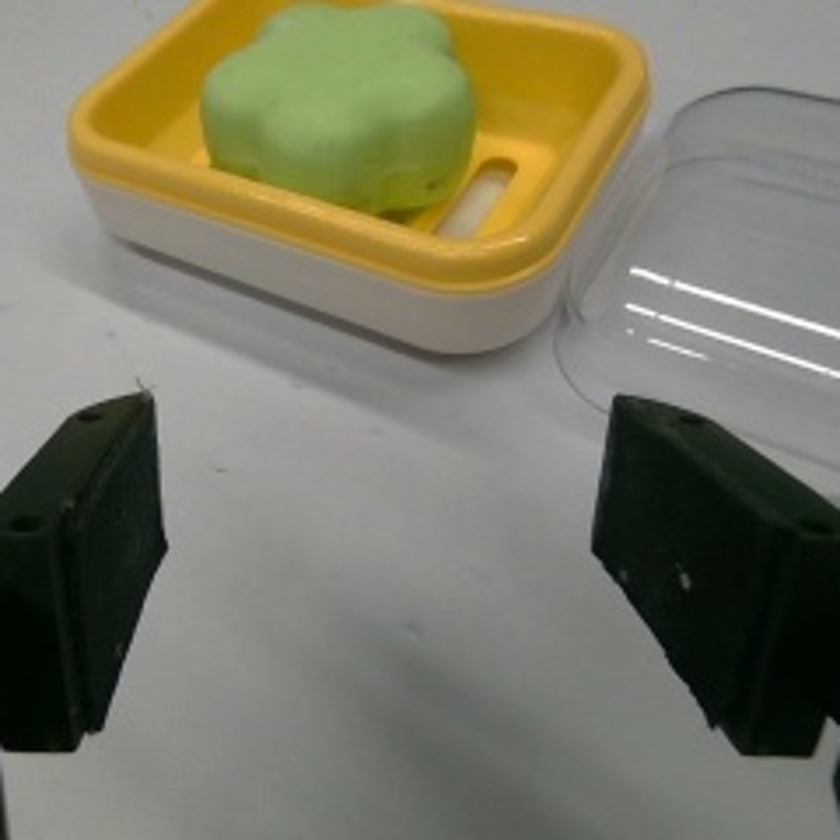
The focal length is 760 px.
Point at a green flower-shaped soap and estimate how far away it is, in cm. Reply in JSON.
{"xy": [337, 103], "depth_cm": 16.5}
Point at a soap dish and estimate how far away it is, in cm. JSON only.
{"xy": [442, 278], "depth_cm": 15.0}
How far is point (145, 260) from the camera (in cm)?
21.2
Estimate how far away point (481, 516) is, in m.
0.154
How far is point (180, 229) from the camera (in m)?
0.185
